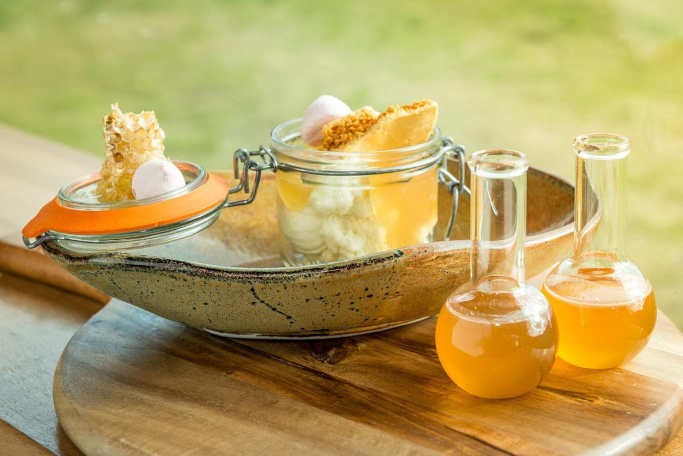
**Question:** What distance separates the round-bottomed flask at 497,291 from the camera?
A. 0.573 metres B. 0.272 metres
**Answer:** A.

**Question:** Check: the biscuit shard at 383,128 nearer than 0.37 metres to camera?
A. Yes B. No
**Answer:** B.

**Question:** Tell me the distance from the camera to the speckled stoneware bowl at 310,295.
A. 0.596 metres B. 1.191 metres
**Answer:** A.

